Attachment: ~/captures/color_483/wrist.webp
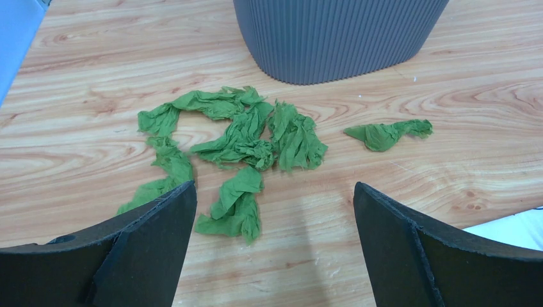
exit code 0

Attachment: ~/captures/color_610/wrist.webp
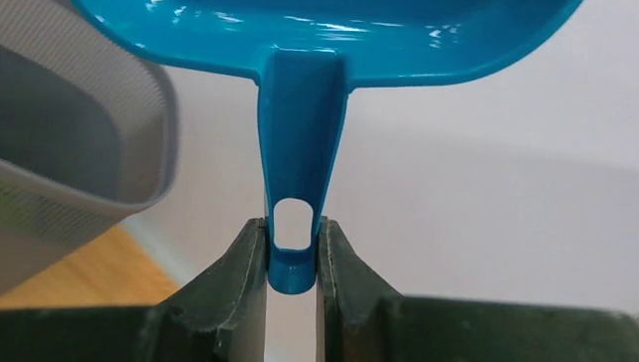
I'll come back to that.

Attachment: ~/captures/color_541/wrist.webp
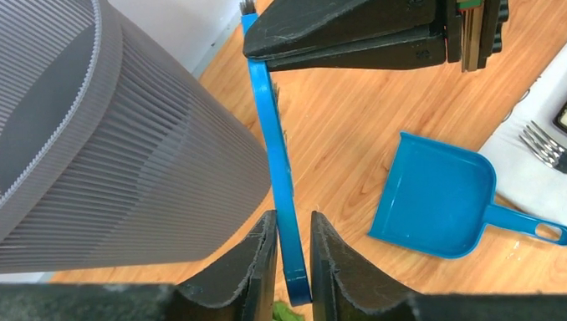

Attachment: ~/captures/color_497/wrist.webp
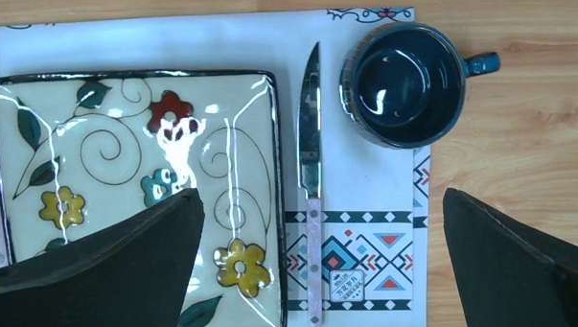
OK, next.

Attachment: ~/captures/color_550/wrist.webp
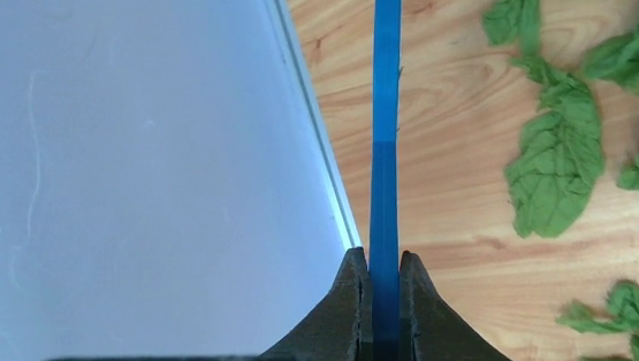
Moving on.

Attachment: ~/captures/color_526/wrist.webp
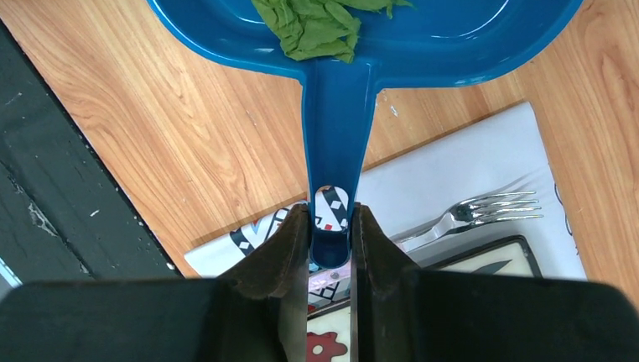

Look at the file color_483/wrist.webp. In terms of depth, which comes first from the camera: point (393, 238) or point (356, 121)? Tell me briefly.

Point (393, 238), I think.

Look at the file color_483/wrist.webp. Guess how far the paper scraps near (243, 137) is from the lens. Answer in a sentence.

It's 23.9 centimetres away.

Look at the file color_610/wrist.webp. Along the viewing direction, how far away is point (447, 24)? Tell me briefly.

Approximately 11.5 centimetres.

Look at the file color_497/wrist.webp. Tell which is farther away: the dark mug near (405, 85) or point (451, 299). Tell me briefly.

Probably point (451, 299).

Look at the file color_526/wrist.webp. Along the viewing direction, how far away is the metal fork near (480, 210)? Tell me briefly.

Approximately 27.0 centimetres.

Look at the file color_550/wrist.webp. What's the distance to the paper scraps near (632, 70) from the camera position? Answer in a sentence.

The camera is 24.1 centimetres from the paper scraps near (632, 70).

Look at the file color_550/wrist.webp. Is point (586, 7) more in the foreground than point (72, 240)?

Yes.

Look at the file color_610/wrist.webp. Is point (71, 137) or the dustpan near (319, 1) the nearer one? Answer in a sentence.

It's the dustpan near (319, 1).

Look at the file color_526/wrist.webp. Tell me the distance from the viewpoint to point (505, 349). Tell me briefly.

3.6 centimetres from the camera.

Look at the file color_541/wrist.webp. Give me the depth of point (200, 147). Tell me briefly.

33.0 centimetres.

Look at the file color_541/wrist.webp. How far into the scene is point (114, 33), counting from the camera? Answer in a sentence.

I'd say 23.6 centimetres.

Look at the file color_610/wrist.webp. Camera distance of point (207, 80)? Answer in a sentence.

The camera is 60.0 centimetres from point (207, 80).

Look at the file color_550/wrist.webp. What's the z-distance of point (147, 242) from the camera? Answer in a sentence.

Its depth is about 34.1 centimetres.

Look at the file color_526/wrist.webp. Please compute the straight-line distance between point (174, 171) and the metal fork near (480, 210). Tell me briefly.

Around 23.4 centimetres.

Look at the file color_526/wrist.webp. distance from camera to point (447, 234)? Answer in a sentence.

It's 27.6 centimetres away.

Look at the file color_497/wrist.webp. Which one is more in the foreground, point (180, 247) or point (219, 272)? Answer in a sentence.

Point (180, 247) is closer to the camera.

